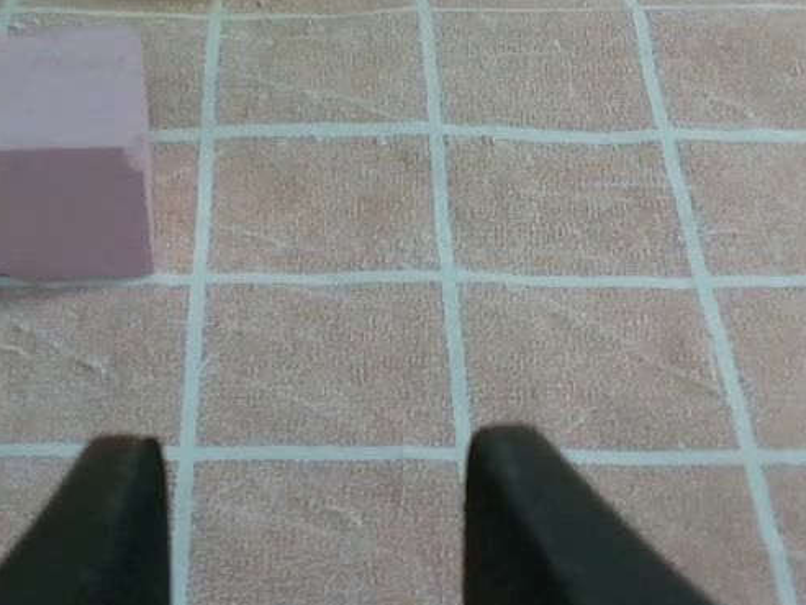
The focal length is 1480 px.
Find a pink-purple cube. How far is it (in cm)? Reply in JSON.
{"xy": [56, 161], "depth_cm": 26.9}
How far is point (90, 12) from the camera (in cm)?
35.2
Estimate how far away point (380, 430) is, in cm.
26.4
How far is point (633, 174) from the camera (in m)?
0.308
